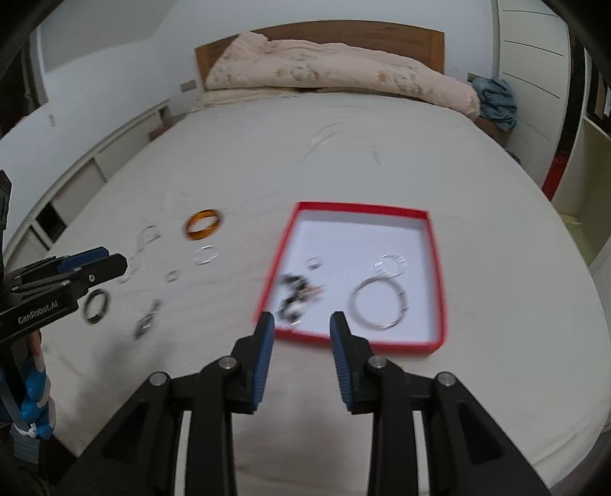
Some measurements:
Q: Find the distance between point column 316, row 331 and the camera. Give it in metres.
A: Depth: 0.259 m.
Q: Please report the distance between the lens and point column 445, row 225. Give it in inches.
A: Somewhere near 13.5 in.
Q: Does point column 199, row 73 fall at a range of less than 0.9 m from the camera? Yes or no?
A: No
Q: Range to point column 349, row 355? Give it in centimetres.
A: Its depth is about 8.7 cm.
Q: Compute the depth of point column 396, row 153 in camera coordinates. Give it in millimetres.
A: Depth: 521 mm.
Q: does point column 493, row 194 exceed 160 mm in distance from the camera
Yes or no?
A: Yes
